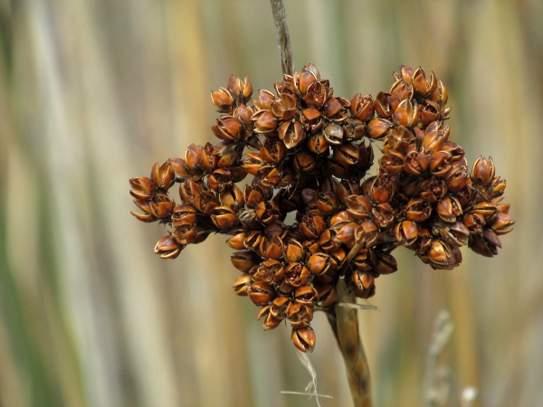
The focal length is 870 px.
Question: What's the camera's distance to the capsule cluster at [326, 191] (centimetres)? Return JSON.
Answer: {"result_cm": 11.5}

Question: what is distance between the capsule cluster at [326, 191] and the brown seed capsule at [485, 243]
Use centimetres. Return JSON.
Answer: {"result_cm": 2.4}

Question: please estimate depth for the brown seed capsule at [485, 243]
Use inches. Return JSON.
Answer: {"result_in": 4.7}

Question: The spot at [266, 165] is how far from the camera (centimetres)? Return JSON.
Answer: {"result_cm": 11.3}

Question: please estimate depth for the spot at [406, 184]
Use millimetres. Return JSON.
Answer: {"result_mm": 112}

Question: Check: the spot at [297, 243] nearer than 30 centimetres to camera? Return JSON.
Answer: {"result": true}

